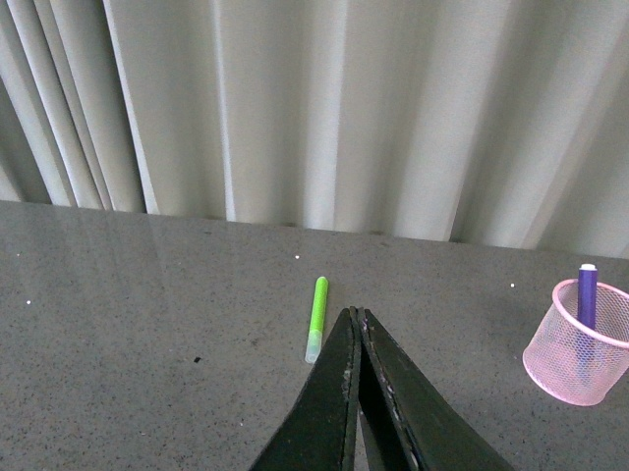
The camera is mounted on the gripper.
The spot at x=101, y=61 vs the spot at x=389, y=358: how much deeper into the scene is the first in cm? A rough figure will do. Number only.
44

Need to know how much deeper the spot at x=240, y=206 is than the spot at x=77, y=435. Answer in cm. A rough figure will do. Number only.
29

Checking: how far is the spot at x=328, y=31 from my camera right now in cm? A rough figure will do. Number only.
48

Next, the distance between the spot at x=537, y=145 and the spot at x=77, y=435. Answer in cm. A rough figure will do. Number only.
63

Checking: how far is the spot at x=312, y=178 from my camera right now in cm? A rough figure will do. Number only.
60

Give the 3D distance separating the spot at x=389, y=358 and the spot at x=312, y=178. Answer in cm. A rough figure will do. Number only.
53

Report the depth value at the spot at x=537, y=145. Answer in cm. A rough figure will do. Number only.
54

